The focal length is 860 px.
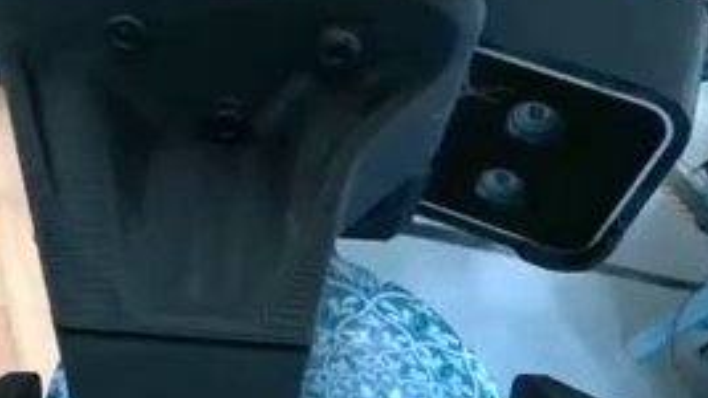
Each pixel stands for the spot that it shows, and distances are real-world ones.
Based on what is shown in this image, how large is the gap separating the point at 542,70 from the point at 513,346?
91.22 inches

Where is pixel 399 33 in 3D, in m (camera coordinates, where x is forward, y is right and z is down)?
(0.106, 0.005, -0.019)

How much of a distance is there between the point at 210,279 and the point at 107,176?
18 mm

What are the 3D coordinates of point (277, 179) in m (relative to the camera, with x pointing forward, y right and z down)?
(0.107, -0.010, -0.002)

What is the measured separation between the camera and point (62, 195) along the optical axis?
0.098 m

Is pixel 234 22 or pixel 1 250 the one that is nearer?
pixel 234 22

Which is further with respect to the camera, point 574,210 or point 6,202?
point 6,202

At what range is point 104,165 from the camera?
0.102 m

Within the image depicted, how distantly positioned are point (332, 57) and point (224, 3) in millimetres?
15

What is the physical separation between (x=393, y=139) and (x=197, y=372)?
0.129 feet

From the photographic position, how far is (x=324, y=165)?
108mm

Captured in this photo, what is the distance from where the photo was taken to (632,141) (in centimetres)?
16.5

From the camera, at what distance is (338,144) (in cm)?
10.9

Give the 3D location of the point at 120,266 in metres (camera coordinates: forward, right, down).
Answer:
(0.097, -0.027, 0.008)

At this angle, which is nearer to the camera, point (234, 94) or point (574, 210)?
point (234, 94)

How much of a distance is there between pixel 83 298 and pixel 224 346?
0.017 metres

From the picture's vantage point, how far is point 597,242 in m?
0.182

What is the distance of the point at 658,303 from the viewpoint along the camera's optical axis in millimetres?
3303

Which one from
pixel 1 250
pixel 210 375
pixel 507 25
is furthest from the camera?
pixel 1 250

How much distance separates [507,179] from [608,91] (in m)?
0.027

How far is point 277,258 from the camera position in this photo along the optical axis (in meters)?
0.102

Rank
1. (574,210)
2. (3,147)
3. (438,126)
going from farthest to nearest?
(3,147) > (574,210) > (438,126)

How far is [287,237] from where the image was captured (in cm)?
10.3
